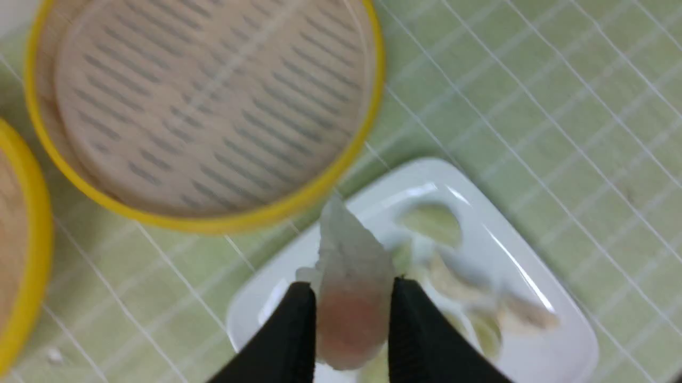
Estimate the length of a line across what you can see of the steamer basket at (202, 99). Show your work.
Actual span ≈ 24.4 cm
Edge pixels: (31, 116), (374, 116)
Span in the image = 374 − 31 = 343 px
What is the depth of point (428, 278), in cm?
39.9
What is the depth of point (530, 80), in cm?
44.2
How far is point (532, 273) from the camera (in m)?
0.40
